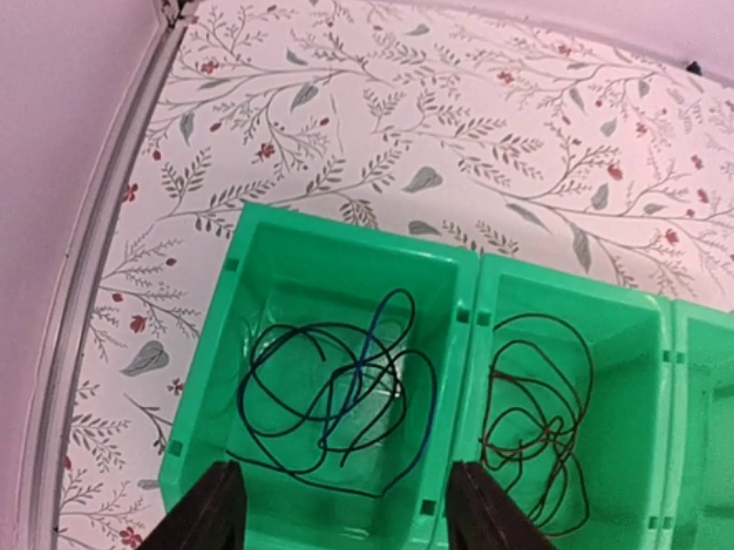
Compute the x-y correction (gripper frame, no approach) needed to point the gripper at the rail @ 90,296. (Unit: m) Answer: Left: 0.180 m, down: 0.071 m
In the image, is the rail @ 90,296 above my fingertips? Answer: Yes
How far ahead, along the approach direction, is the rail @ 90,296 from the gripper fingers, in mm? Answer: 188 mm
